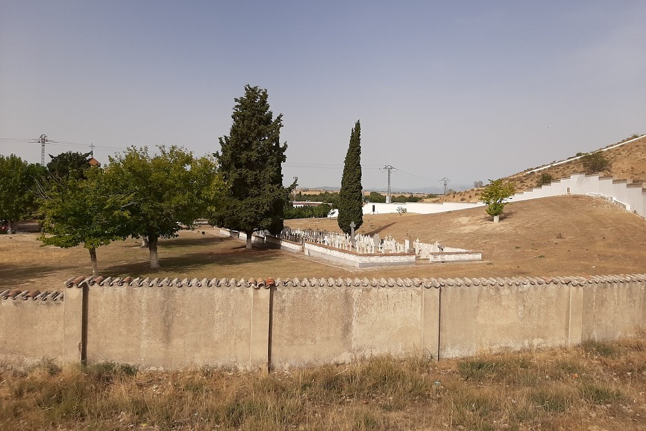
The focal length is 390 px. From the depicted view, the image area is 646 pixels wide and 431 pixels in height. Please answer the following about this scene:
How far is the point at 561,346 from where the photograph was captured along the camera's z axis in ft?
32.7

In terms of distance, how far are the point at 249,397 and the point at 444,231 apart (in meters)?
31.9

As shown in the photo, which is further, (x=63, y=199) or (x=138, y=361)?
(x=63, y=199)

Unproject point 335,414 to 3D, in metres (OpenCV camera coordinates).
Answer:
(0.21, 3.35, 6.57)

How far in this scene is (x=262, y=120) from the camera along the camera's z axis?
101 feet

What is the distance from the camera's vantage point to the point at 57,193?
19203 millimetres

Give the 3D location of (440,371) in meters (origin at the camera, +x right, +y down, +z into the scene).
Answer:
(2.59, 3.45, 8.61)

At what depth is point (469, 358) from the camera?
9289 millimetres

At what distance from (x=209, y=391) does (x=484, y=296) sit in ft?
21.6

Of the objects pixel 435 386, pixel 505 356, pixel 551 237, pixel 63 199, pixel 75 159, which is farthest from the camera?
pixel 75 159

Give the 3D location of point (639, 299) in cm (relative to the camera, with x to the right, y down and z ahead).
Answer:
(876, 232, 1078)

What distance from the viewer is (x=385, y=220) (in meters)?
53.3

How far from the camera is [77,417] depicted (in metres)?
6.57

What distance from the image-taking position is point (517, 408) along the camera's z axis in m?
6.76

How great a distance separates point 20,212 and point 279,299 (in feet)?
154

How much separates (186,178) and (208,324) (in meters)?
17.1

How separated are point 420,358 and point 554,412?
9.56ft

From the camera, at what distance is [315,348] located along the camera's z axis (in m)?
8.81

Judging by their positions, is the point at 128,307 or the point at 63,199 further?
the point at 63,199

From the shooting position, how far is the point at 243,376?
8.34 metres

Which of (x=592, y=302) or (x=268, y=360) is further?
(x=592, y=302)

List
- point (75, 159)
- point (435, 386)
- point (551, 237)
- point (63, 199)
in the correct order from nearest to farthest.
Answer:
point (435, 386)
point (63, 199)
point (551, 237)
point (75, 159)

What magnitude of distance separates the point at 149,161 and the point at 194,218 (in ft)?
15.0
